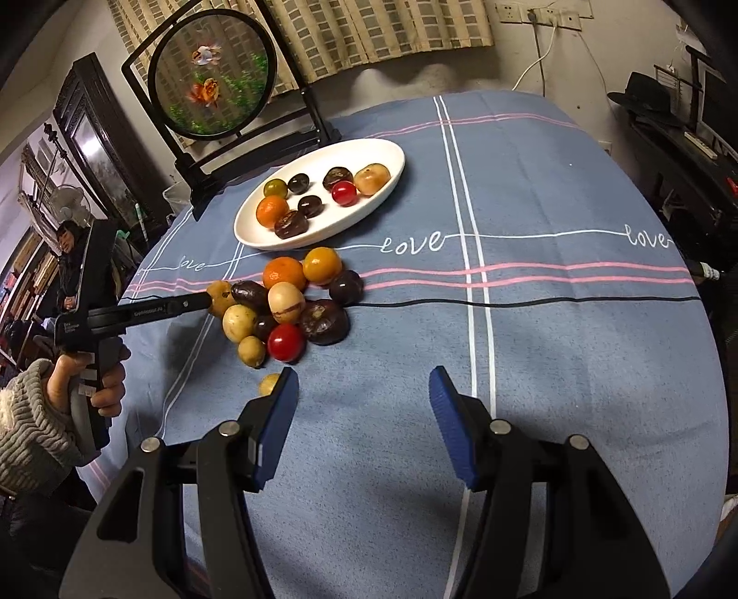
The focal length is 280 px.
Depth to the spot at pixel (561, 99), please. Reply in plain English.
About 69.1 centimetres.
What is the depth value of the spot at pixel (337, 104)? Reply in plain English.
Somewhere near 95.7 centimetres.
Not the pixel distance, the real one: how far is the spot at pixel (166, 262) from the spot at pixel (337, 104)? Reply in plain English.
The distance is about 92.5 centimetres.
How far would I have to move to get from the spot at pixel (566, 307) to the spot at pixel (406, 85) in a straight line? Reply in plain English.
I get 107.8 centimetres.
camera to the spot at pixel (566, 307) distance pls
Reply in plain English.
Its depth is about 16.9 centimetres.
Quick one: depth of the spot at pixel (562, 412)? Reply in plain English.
It's 13.4 centimetres away.
